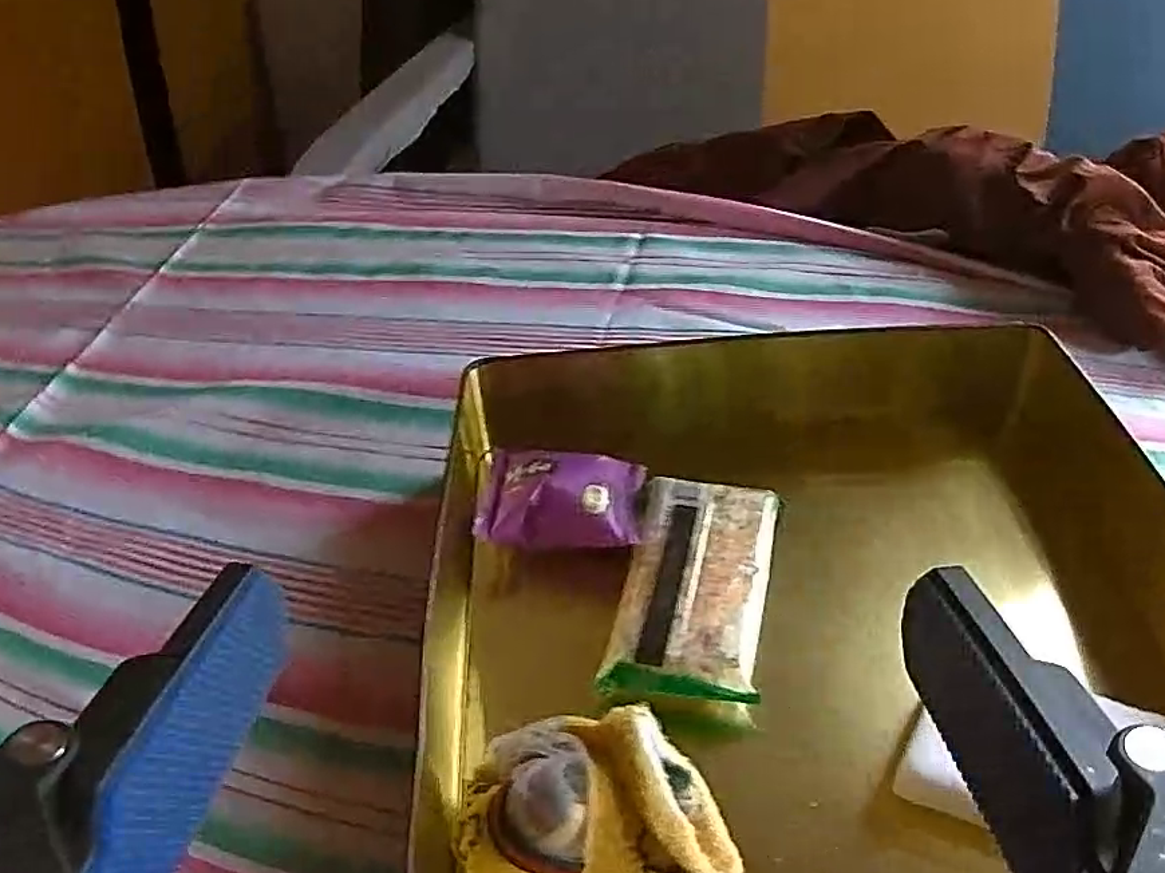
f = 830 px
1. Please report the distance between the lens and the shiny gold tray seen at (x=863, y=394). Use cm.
Looks like 37.8 centimeters.
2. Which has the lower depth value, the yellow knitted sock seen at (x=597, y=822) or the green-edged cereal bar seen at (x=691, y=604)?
The yellow knitted sock, it seems.
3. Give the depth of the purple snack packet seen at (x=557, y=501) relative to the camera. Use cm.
Depth: 32.0 centimeters.
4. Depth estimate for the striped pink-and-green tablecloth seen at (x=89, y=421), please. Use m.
I'd estimate 0.408 meters.
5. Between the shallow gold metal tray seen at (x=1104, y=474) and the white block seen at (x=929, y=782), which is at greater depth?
That would be the shallow gold metal tray.
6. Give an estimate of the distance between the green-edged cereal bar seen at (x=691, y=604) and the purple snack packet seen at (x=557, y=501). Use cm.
Straight line: 6.9 centimeters.
